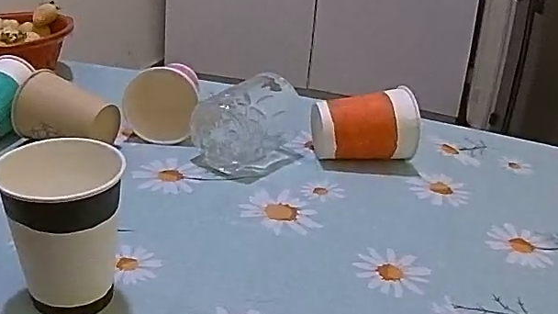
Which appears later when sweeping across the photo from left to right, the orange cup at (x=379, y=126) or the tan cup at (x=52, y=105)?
the orange cup
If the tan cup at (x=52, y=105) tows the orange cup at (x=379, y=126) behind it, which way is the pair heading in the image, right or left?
left
